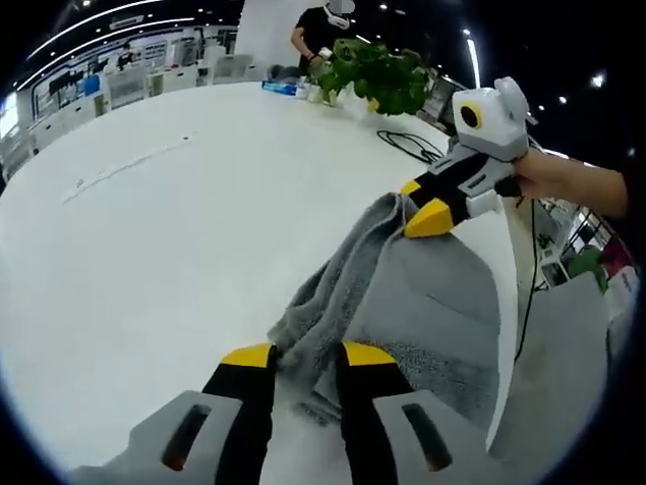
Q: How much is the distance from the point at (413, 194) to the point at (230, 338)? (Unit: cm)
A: 20.8
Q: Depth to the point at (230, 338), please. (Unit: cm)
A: 12.3
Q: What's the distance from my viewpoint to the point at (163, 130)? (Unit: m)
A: 0.293
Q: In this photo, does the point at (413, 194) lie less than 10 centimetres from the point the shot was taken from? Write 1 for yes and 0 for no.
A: 0
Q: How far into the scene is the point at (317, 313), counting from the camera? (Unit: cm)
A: 12.1
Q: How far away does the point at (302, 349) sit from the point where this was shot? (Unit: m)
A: 0.105
